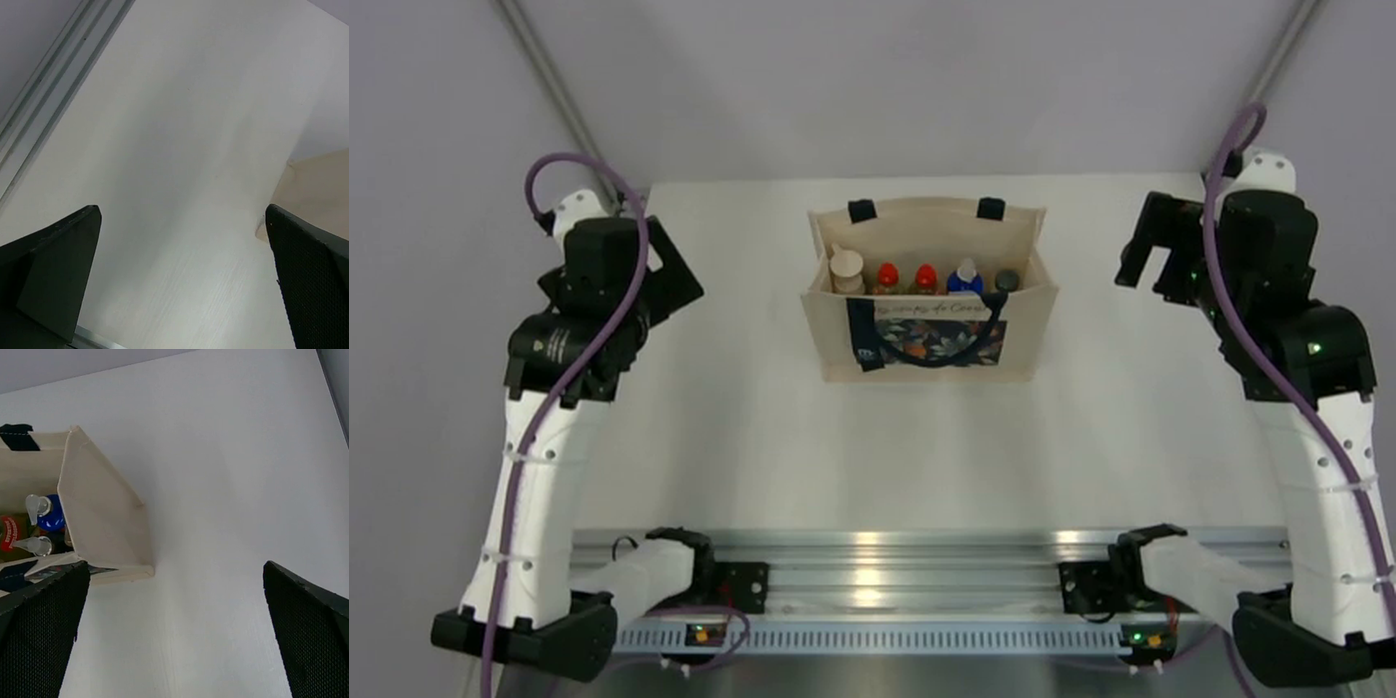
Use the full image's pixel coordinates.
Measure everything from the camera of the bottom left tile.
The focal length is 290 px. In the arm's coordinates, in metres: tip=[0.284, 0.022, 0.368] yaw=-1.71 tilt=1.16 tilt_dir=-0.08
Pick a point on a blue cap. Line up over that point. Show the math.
Blue cap: pixel (53, 511)
Spot straight below the gripper: (203, 595)
Gap right in the image ≈ -0.196 m
Gap up in the image ≈ 0.105 m
Image right, in the arm's axes = (cos(yaw), sin(yaw)) = (cos(-1.71), sin(-1.71)) = (-0.139, -0.990)
Image up, in the arm's axes = (-sin(yaw), cos(yaw)) = (0.990, -0.139)
Move = gap right × image right + gap up × image up = -0.196 × (-0.139, -0.990) + 0.105 × (0.990, -0.139) = (0.131, 0.179) m
New position = tip + move = (0.284, 0.022) + (0.131, 0.179) = (0.415, 0.201) m
Length of the move = √(0.131² + 0.179²) = 0.222 m
Lined up before moving (within 0.02 m)? 0.222 ≥ 0.02, so no
